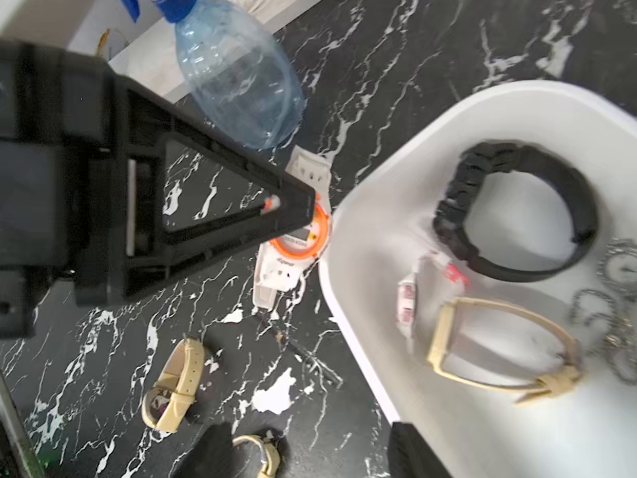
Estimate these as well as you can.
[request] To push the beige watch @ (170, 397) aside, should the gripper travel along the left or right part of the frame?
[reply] left
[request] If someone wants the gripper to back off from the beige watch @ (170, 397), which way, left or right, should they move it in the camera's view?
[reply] right
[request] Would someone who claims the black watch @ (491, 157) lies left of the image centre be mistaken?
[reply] yes
